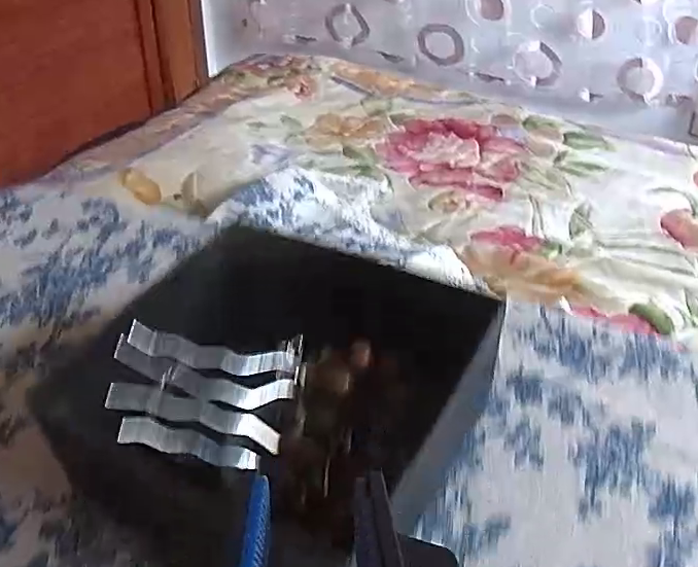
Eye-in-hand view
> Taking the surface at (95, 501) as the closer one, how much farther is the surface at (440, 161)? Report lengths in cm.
88.8
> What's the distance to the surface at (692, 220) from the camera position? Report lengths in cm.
95.4
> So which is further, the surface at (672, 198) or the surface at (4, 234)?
surface at (672, 198)
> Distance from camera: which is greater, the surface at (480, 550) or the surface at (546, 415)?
surface at (546, 415)
